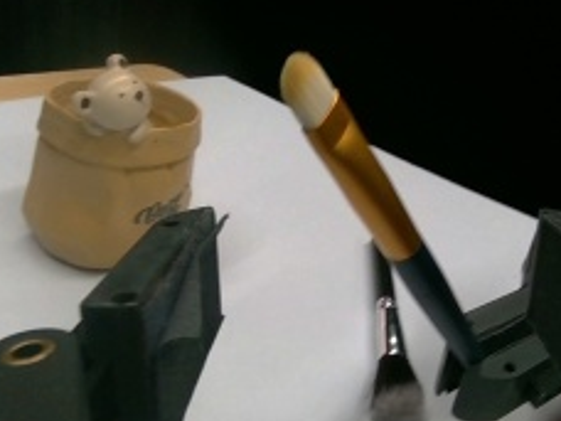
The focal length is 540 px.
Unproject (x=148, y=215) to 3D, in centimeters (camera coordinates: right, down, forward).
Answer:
(-6.5, 0.3, 27.4)

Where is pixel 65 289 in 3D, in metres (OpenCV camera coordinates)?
(-0.103, 0.038, 0.265)

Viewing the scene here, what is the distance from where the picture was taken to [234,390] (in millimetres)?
232

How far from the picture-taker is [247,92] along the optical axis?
58.4cm

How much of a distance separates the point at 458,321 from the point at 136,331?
2.97 inches

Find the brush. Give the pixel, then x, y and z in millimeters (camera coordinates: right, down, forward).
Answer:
(362,178), at (12, -5, 79)

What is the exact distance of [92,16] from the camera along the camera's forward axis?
5.761 feet

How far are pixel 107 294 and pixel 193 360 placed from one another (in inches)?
0.71

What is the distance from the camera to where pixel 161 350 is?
73 millimetres

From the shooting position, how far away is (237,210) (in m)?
0.363

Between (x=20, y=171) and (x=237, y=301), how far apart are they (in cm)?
17.1

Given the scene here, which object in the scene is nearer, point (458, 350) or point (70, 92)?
point (458, 350)

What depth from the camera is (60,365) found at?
0.064 m

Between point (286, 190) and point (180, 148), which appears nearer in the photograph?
point (180, 148)

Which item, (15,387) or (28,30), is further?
(28,30)

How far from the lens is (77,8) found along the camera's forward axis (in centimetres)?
172.3

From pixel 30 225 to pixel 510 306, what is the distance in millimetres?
229

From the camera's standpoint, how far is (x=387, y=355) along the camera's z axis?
9.95 inches
